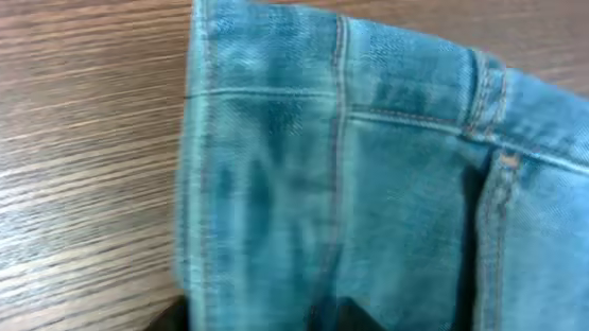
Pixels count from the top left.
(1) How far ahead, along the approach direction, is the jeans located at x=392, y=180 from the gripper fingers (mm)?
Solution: 27 mm more.
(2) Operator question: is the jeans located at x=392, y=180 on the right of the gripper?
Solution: Yes.
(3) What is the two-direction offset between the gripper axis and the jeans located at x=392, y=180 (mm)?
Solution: It's 39 mm right and 28 mm up in the gripper's frame.
